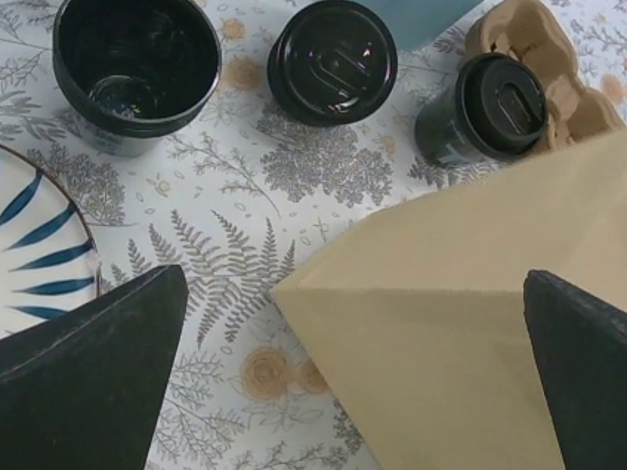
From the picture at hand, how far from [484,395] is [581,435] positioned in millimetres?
182

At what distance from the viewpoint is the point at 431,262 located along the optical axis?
0.306m

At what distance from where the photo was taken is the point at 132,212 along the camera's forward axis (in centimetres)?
42.7

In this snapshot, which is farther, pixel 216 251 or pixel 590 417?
pixel 216 251

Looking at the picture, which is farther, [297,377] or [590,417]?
[297,377]

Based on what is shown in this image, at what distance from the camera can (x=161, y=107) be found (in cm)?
40.9

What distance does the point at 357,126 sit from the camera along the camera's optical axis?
1.681 feet

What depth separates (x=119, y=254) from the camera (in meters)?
0.419

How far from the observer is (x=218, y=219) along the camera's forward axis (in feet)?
1.479

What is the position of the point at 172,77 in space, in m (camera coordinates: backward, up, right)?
(-0.387, 0.104, -0.093)

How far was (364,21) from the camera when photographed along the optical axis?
0.416 metres

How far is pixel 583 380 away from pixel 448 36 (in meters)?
0.524

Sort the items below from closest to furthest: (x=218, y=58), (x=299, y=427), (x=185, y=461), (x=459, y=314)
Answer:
1. (x=459, y=314)
2. (x=218, y=58)
3. (x=185, y=461)
4. (x=299, y=427)

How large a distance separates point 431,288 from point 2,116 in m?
0.313

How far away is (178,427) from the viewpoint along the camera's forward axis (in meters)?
0.417

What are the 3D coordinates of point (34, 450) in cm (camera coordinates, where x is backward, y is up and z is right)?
(-8.6, -3.1, -4.0)

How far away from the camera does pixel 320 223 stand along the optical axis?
1.589ft

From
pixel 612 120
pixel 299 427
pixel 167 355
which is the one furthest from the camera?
pixel 612 120

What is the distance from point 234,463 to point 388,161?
10.93 inches

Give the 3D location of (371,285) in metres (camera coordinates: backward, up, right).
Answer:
(-0.325, -0.028, 0.033)

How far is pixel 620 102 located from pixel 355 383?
1.651 feet

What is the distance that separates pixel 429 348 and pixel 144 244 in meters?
0.226

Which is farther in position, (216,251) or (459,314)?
(216,251)
